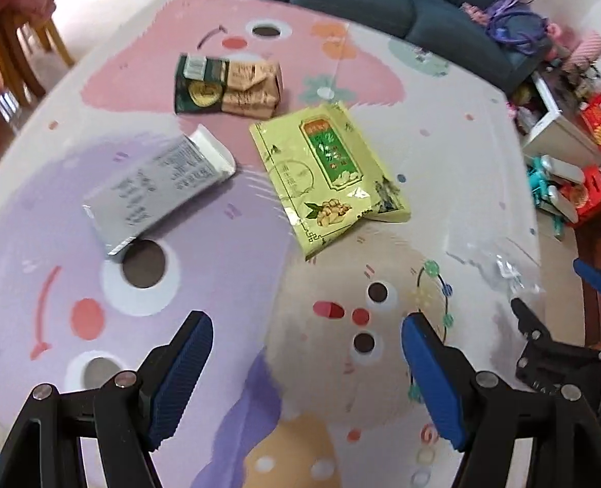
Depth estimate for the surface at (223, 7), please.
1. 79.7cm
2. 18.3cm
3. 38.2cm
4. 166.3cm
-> 3. 38.2cm
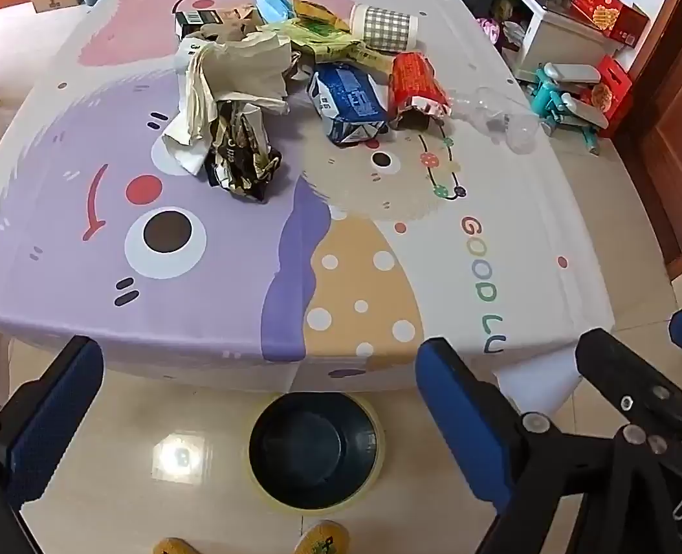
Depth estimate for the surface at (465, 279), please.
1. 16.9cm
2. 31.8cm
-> 2. 31.8cm
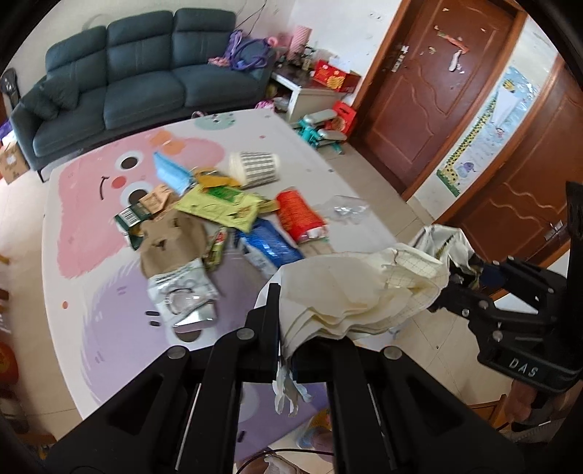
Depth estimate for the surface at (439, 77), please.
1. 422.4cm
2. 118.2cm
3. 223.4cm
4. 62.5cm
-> 2. 118.2cm
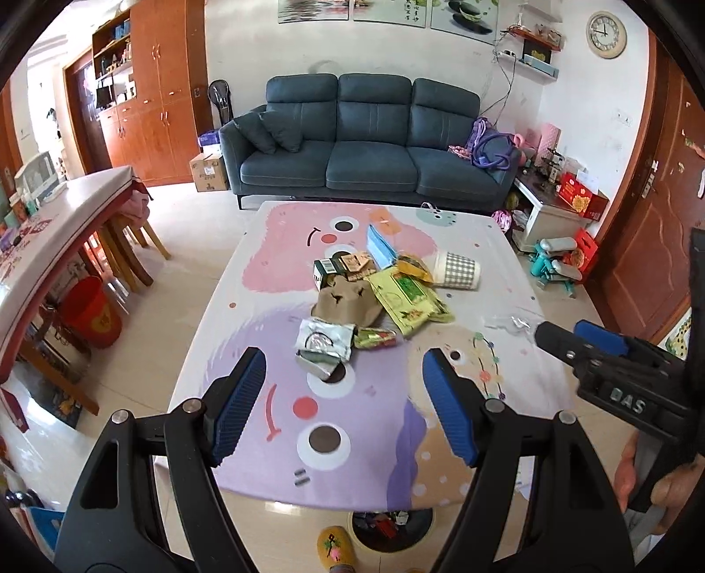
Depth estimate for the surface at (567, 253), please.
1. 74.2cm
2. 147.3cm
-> 2. 147.3cm
